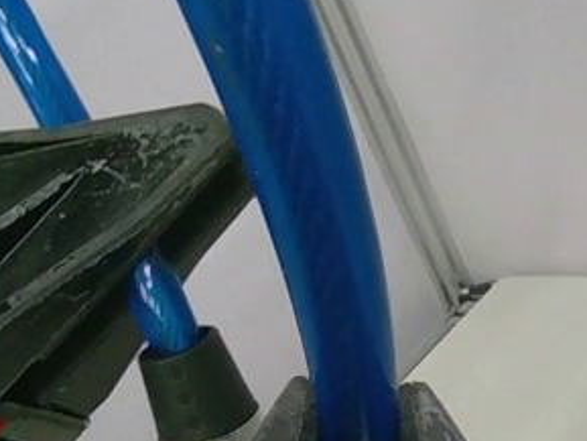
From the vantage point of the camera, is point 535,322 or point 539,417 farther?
point 535,322

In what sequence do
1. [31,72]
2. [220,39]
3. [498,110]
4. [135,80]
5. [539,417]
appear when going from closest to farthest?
[220,39] → [31,72] → [539,417] → [135,80] → [498,110]

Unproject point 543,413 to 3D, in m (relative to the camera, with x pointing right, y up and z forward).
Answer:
(0.206, -0.158, 0.696)

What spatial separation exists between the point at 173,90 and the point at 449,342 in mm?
363

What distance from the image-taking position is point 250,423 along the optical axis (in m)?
0.191

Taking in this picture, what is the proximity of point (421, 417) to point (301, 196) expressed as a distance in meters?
0.041

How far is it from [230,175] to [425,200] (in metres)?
0.778

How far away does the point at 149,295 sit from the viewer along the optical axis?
199 mm

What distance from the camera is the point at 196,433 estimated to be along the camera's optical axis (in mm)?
187

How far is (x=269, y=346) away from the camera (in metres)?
0.852

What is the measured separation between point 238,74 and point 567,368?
0.708 meters

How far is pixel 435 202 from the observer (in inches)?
38.01

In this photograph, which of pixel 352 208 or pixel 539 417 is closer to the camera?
pixel 352 208

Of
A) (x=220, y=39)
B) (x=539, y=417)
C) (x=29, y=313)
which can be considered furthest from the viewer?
(x=539, y=417)

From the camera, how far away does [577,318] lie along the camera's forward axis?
804mm

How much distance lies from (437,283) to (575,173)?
24.0 cm

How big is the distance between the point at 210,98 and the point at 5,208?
0.626 meters

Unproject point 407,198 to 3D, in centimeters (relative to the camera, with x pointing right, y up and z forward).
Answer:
(12.7, 2.4, 96.4)

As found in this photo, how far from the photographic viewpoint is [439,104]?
0.891m

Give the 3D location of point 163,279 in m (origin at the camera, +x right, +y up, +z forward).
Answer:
(-0.029, -0.014, 0.201)

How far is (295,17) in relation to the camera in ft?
0.290

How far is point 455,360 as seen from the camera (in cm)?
83.5
